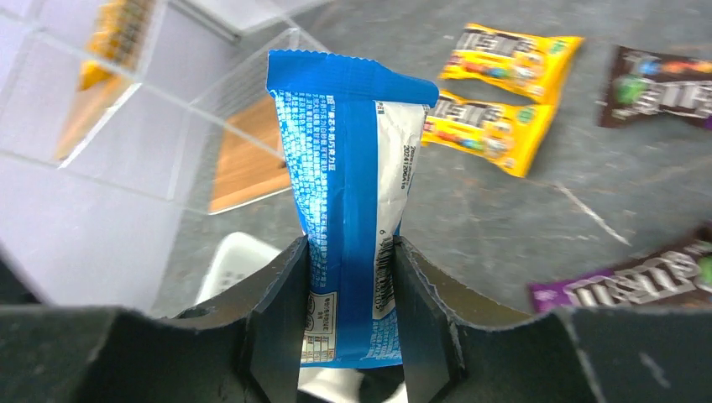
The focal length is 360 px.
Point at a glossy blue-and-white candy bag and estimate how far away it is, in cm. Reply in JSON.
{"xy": [344, 168], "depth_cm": 11.9}
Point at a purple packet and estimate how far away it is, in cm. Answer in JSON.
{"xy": [638, 290], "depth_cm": 23.0}
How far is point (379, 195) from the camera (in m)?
0.125
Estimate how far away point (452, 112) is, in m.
0.356
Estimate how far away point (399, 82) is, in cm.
12.1
